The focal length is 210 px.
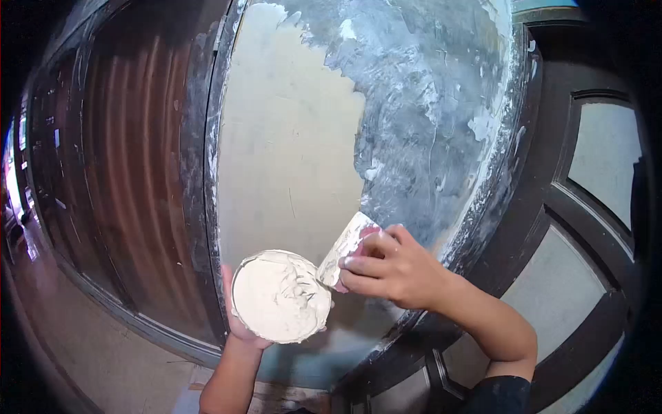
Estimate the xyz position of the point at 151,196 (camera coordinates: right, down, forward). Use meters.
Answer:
(-0.709, -0.057, 0.663)

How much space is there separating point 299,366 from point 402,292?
840 millimetres

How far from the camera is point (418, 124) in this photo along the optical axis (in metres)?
0.35

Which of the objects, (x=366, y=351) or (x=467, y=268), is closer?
(x=467, y=268)

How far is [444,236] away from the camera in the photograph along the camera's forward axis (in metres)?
0.47

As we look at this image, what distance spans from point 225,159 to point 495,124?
599 mm

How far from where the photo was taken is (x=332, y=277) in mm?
298

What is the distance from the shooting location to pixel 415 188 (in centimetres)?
41.4

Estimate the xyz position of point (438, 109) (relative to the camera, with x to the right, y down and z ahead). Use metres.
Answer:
(0.226, -0.197, 0.335)

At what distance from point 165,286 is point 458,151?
1.40 m

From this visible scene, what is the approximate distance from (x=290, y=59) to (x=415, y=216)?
0.41m

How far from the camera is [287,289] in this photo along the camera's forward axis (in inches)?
11.90

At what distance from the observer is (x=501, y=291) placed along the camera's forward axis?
345 millimetres

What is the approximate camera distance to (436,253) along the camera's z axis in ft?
1.63

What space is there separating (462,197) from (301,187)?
0.37 m

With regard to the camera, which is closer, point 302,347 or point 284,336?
point 284,336

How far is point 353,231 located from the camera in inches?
12.73

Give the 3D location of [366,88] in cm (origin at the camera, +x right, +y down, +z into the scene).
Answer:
(7.8, -21.5, 32.6)

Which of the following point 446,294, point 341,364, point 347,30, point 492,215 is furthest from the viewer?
point 341,364

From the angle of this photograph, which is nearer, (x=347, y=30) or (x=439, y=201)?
(x=347, y=30)

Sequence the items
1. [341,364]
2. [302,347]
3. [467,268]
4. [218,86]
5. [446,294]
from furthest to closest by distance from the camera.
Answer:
1. [341,364]
2. [302,347]
3. [467,268]
4. [218,86]
5. [446,294]

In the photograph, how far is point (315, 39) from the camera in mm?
282

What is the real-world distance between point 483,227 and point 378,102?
37.3 cm
